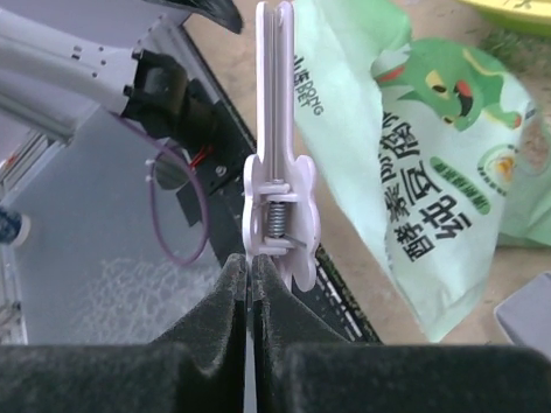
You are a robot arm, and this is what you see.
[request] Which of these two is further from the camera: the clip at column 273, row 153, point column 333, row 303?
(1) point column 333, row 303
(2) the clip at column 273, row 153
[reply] (1)
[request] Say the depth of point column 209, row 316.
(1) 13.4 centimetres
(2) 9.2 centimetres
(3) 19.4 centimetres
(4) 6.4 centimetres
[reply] (2)
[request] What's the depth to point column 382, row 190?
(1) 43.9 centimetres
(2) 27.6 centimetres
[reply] (2)
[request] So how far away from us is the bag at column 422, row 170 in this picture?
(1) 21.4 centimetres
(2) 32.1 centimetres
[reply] (2)
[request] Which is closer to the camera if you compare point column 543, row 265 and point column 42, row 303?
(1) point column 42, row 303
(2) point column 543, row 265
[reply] (2)
